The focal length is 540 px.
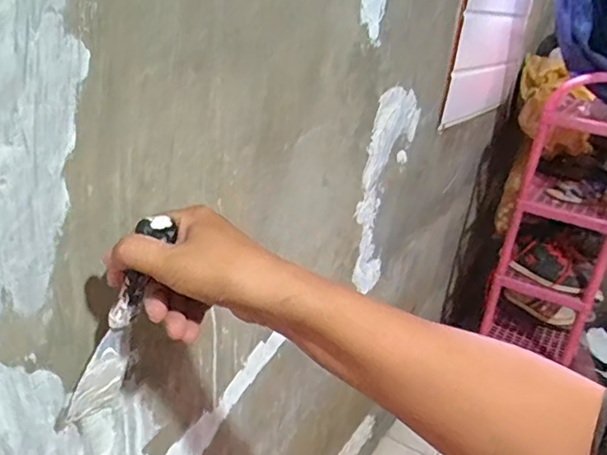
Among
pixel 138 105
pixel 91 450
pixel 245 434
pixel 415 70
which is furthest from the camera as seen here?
pixel 415 70

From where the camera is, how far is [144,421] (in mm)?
539

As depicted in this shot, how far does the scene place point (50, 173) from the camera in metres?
0.368

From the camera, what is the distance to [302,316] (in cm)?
35.3

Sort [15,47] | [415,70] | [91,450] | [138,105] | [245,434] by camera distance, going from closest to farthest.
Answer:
[15,47] < [138,105] < [91,450] < [245,434] < [415,70]

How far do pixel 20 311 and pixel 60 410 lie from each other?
0.356 ft

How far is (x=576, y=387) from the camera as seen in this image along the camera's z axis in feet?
1.195

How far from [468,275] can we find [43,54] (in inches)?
53.42

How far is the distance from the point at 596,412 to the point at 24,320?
39.5 centimetres

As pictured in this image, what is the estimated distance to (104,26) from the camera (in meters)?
0.370

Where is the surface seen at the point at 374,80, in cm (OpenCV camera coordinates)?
(9.7, -20.0, 73.8)

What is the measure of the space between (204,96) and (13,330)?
9.65 inches

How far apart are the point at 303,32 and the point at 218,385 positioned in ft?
1.361

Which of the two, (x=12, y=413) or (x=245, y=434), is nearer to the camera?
(x=12, y=413)

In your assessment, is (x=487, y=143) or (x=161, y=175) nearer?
(x=161, y=175)

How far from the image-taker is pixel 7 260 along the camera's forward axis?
359 mm

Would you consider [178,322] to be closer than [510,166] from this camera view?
Yes

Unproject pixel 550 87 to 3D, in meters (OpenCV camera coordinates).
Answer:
(0.624, -0.354, 1.387)

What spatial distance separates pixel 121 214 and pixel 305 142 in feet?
0.915

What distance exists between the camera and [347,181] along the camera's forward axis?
77.1 cm

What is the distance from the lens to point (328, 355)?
37.1cm

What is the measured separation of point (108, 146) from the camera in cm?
40.4

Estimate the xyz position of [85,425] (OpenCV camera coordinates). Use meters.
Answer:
(-0.191, 0.174, 0.469)
